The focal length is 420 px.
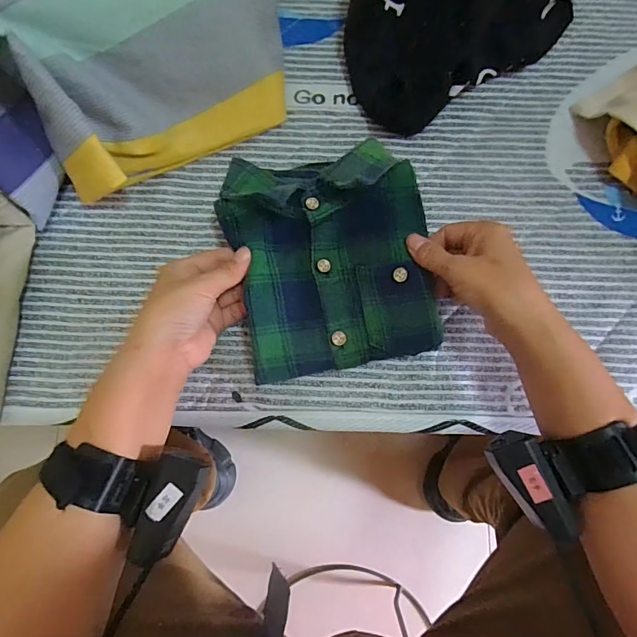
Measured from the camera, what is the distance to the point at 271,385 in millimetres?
354

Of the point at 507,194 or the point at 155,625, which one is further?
the point at 507,194

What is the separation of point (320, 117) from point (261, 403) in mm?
280

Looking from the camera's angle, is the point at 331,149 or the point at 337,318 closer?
the point at 337,318

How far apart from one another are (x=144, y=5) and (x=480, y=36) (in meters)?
0.293

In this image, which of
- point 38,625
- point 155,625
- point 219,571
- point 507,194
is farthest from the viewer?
point 219,571

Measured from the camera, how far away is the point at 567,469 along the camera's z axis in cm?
27.7

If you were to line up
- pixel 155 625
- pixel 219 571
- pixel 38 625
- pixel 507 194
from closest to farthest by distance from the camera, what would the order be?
pixel 38 625 < pixel 155 625 < pixel 507 194 < pixel 219 571

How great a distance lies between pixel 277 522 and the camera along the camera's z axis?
73.3 centimetres

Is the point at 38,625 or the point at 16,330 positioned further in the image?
the point at 16,330

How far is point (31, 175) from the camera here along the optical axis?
34.8 centimetres

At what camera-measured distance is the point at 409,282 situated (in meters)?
0.335

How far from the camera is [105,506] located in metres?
0.266

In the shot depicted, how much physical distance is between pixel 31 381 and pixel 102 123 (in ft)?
0.757

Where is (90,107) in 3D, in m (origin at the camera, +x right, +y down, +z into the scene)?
(-0.195, -0.181, 0.359)

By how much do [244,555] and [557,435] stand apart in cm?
60.6

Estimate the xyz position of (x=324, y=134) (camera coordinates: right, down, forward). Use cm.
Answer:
(0.6, -17.8, 40.6)

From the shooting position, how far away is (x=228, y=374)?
0.358m

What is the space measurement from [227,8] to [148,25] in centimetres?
6.8

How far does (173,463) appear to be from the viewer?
0.278m

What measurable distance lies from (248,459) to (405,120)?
23.59 inches

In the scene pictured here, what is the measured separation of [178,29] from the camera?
0.356 meters

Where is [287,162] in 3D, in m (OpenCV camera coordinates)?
(-0.030, -0.149, 0.398)
